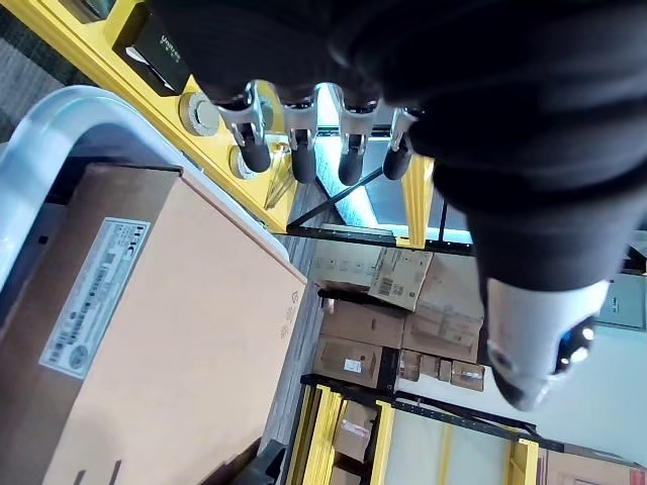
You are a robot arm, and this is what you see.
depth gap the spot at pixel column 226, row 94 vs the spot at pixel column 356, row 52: 0.040 metres
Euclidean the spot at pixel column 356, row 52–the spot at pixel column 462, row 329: 1.748 metres
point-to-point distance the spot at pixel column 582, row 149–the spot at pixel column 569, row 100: 0.012 metres
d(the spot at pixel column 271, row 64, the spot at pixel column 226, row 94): 0.031 metres
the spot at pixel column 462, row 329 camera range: 1.628 metres
